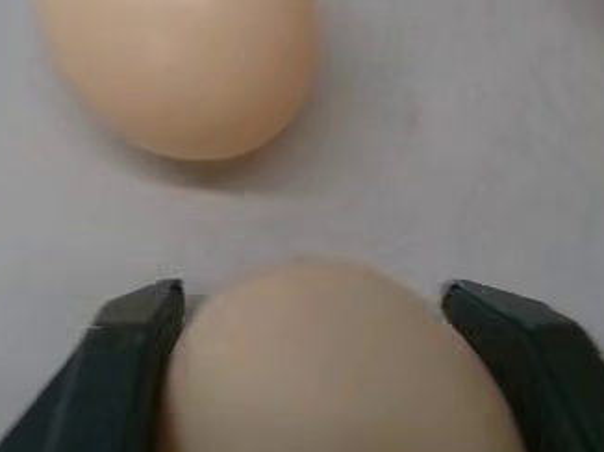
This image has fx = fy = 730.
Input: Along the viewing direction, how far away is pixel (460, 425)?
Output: 7 cm
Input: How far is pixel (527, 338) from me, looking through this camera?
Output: 8 cm
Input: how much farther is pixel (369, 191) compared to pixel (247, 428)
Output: 5 cm
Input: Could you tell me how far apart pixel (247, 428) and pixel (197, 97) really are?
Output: 4 cm
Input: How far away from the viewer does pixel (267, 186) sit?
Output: 11 cm
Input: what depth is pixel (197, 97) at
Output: 9 cm
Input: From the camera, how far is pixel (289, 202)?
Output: 11 cm
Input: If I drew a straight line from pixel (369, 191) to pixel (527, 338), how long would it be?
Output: 4 cm
